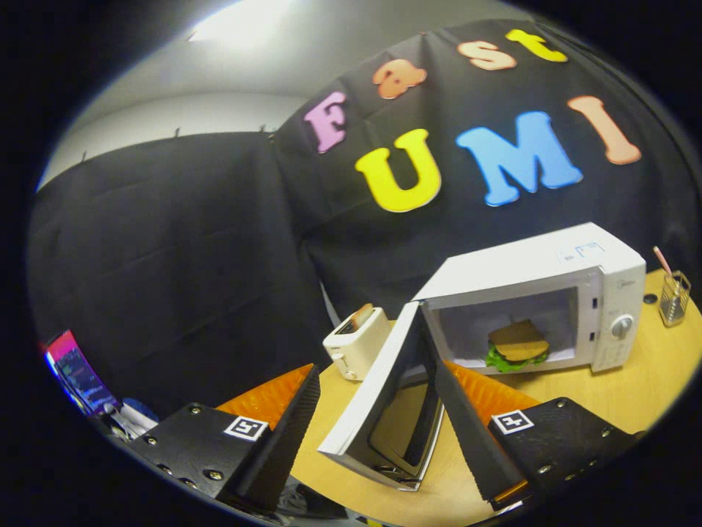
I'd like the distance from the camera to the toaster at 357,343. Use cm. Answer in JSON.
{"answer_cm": 55.2}

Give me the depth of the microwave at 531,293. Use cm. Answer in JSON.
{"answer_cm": 28.1}

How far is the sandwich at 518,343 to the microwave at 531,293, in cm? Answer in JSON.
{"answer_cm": 14.3}

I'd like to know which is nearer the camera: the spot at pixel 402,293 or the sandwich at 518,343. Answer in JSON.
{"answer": "sandwich at 518,343"}

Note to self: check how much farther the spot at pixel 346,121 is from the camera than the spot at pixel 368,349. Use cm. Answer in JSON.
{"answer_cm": 31.6}

